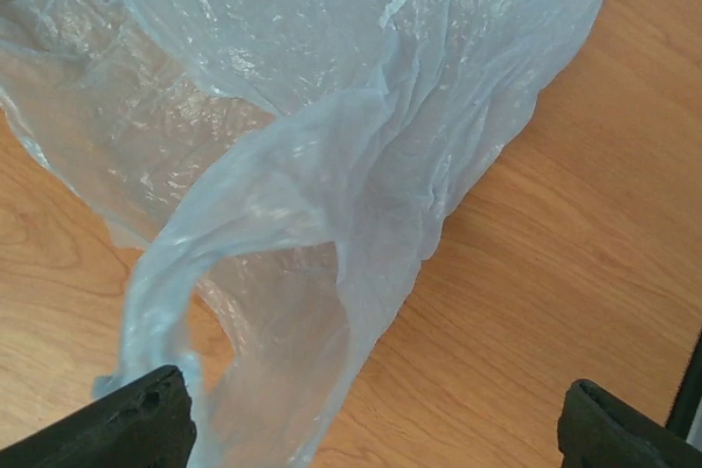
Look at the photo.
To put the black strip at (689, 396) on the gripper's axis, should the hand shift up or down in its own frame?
down
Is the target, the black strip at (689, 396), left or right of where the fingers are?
right
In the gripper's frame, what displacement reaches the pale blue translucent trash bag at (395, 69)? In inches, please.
right: 0.4in / up: 1.2in / forward: 9.7in
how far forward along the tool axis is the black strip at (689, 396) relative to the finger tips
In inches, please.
6.4in
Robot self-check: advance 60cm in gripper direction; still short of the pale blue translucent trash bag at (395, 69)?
no
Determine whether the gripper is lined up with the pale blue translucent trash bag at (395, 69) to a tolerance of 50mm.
yes
